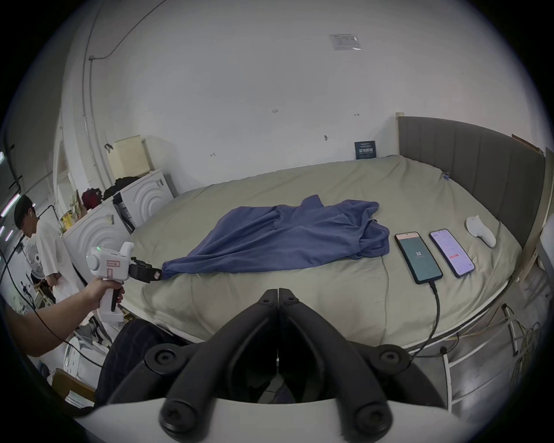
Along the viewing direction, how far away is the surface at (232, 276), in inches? about 16.3 in
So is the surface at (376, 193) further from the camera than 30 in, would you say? no
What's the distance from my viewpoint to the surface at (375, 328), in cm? about 21.6 cm
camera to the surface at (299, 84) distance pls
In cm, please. about 92.0 cm
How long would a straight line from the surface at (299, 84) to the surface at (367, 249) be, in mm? about 1212 mm
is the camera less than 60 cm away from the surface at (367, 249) yes
